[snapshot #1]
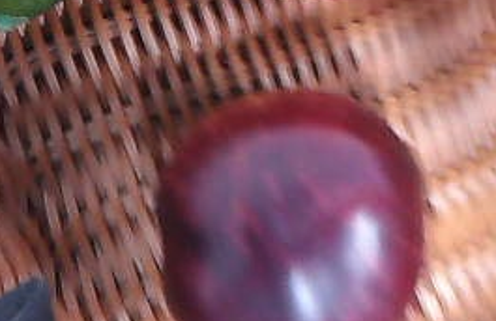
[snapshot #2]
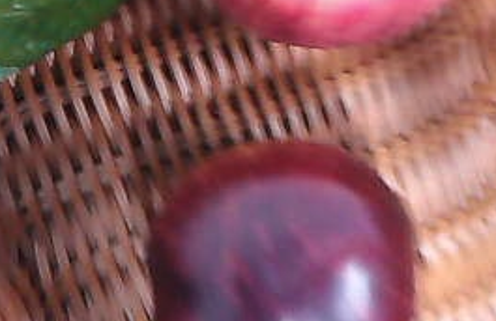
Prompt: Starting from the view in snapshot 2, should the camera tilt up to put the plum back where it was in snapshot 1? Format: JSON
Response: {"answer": "no"}

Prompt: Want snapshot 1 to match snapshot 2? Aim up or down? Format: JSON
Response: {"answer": "up"}

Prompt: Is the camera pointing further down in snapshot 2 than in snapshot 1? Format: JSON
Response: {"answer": "no"}

